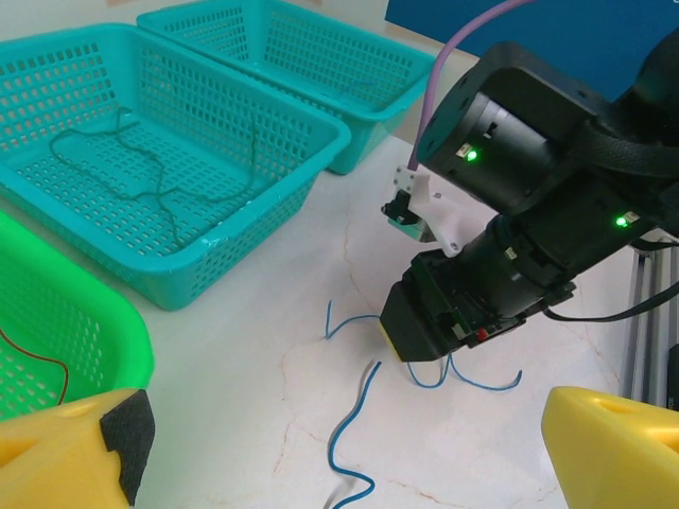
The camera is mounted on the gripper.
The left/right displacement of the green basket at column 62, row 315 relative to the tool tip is 182mm to the left.
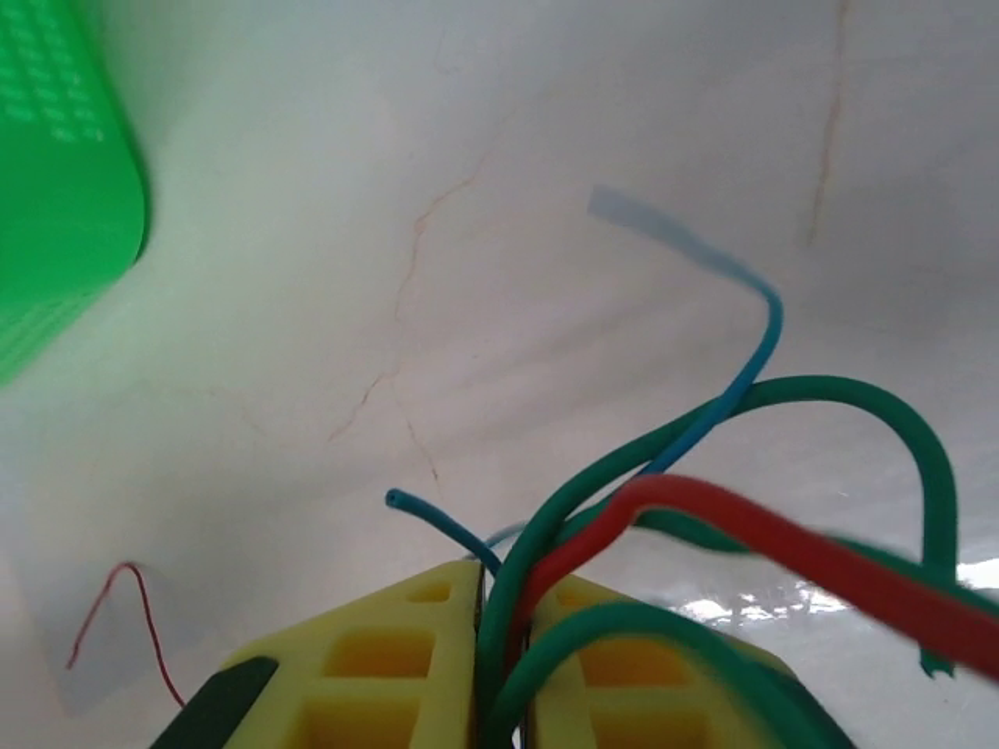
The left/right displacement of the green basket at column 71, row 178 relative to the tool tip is 145mm to the left.
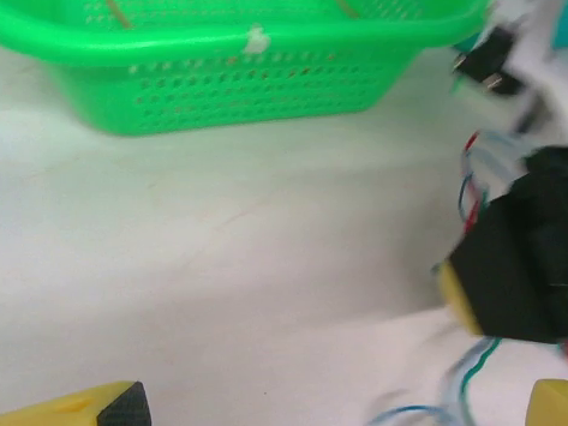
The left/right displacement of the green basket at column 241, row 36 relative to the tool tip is 38mm to the left.
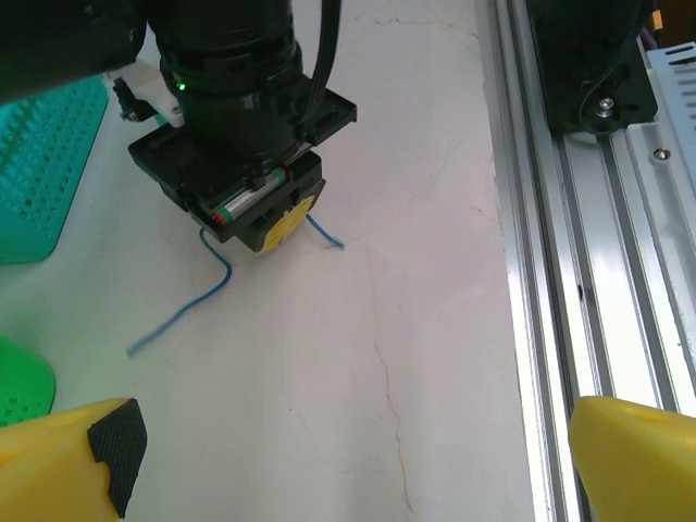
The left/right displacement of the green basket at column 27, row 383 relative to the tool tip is 208mm to the left.
